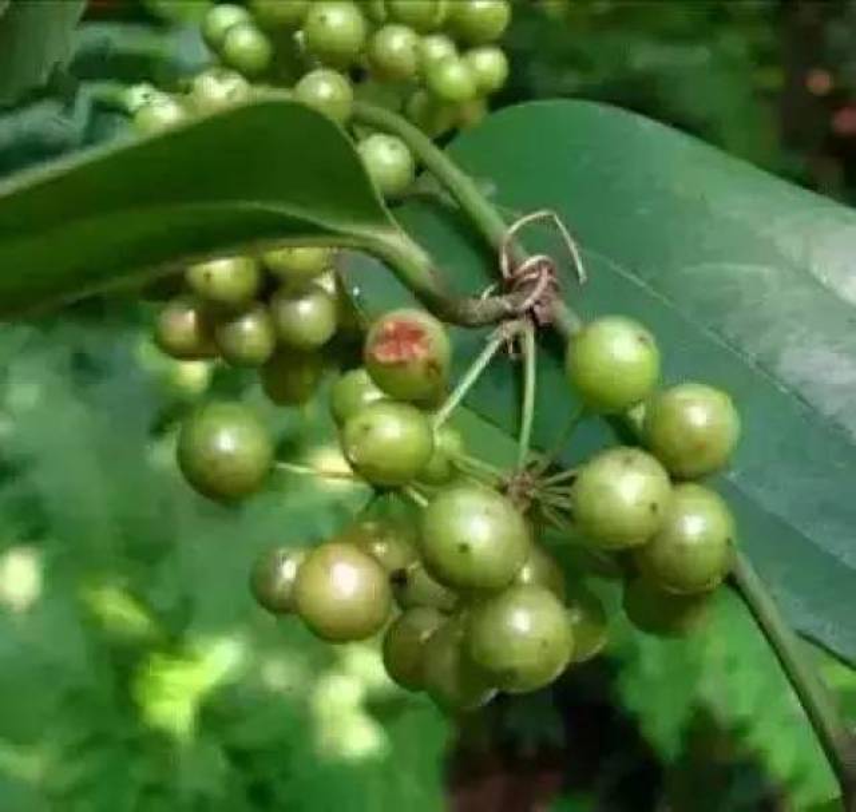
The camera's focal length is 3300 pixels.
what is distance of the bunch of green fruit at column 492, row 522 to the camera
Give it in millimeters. 278 mm
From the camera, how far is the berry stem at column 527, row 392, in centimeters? 28.7 cm
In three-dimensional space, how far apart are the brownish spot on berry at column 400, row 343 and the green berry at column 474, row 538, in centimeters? 2.2 cm
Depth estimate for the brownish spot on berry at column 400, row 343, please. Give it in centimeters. 28.9 cm
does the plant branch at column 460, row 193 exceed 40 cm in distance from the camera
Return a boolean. false
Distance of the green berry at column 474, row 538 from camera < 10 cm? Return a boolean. false
